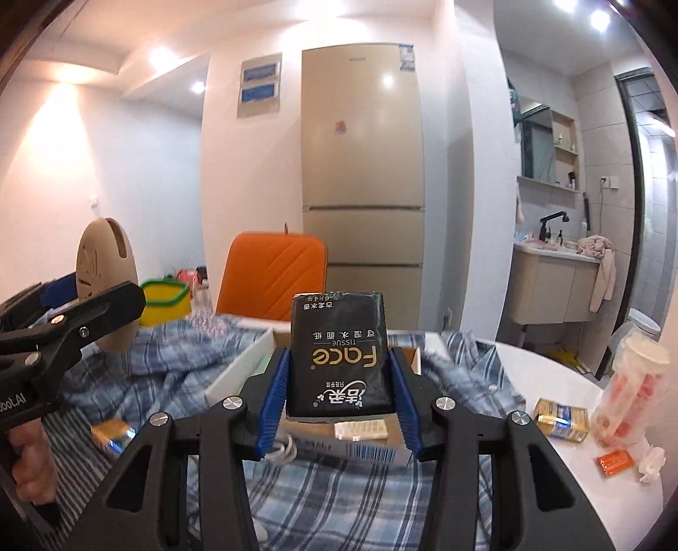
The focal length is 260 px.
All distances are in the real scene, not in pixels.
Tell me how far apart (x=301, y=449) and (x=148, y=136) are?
3.338 metres

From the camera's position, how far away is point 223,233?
5.590ft

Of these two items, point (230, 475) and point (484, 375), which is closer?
point (230, 475)

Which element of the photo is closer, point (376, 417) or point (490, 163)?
point (376, 417)

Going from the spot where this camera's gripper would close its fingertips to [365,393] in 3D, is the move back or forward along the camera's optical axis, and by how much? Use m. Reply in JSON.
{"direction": "back", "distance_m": 0.027}

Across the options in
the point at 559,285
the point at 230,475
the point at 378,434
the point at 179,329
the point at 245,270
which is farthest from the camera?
the point at 559,285

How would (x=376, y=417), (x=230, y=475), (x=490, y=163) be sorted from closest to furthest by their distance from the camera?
1. (x=230, y=475)
2. (x=376, y=417)
3. (x=490, y=163)

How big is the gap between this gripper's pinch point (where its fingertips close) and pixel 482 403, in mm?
237

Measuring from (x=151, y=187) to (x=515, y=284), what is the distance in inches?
137.03

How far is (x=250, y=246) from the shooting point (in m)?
0.671

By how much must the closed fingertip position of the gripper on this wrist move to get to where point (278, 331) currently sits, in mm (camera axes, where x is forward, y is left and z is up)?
(294, 101, -40)

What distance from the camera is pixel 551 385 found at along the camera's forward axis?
0.967 ft

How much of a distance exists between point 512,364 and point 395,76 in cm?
115.7

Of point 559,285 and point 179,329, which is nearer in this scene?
point 179,329

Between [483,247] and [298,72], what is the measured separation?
5.191 ft

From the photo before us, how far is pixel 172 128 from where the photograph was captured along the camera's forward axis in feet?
7.558

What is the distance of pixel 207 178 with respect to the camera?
159.5 cm

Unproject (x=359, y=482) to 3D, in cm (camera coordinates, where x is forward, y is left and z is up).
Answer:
(19.2, -2.0, -18.4)

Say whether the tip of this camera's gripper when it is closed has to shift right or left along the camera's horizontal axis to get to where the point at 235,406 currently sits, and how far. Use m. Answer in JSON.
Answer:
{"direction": "left", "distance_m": 0.035}

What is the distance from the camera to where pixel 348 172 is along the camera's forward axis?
1011mm

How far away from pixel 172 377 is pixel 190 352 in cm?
7.8

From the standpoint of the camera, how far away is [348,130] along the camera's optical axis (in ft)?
3.130

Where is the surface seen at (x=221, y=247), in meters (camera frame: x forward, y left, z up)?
(1.739, 0.846, 0.275)

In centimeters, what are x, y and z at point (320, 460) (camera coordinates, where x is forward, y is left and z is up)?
(23.1, 1.9, -18.5)

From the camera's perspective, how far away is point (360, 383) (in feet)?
0.345

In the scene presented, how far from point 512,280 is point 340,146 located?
1.133m

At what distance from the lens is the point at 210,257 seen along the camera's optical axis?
1779 millimetres
